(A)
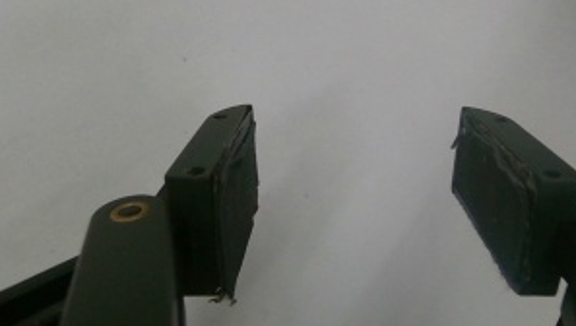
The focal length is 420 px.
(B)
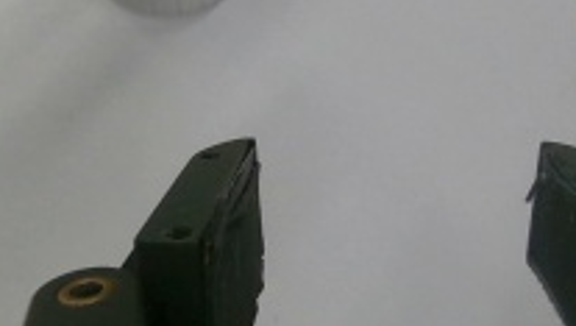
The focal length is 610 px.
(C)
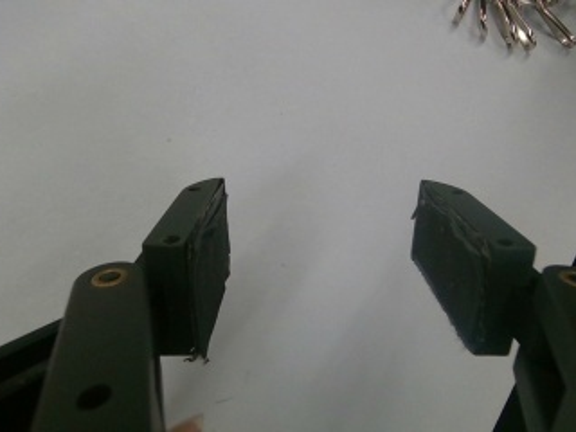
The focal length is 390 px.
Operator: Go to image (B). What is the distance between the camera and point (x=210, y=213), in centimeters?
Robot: ~8.5 centimetres
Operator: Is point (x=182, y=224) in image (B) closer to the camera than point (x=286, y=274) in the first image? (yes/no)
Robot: yes
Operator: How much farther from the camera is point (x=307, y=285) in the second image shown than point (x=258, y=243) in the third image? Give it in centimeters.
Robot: 6.3 centimetres
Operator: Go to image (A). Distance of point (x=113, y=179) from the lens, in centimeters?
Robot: ~14.3 centimetres
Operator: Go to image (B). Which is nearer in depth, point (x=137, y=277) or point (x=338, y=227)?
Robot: point (x=137, y=277)
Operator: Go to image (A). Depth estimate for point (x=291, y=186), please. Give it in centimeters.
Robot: ~15.0 centimetres
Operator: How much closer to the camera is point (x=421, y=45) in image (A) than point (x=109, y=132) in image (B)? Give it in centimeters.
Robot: 5.8 centimetres
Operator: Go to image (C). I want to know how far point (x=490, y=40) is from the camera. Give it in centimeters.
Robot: ~21.1 centimetres
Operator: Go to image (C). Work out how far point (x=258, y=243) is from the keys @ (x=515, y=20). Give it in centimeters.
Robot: ~19.2 centimetres
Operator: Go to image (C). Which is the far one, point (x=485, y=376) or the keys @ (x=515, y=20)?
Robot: the keys @ (x=515, y=20)
